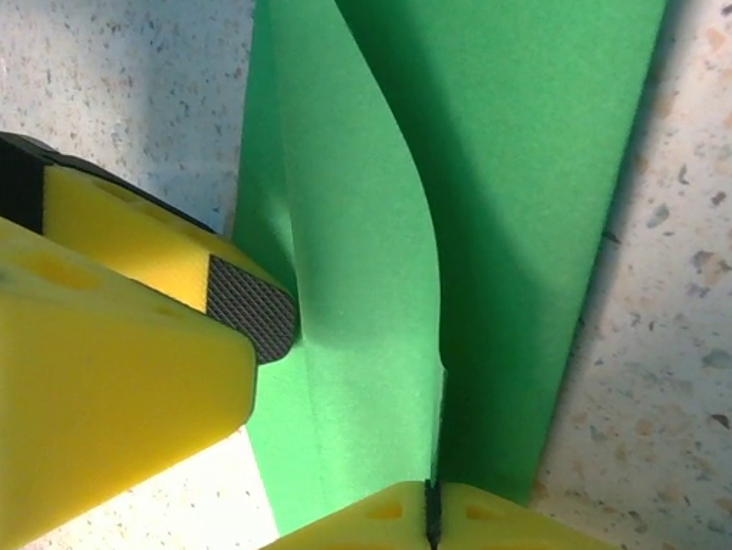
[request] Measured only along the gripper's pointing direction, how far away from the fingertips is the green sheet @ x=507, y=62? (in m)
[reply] 0.024 m
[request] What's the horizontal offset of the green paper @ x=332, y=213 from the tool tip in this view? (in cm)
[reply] Left 2.0 cm
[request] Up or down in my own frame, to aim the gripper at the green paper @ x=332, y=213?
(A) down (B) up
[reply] B
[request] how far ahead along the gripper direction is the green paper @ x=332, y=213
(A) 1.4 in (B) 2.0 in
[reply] A
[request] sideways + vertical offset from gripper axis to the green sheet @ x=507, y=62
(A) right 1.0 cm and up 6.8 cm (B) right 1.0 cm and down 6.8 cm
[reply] A
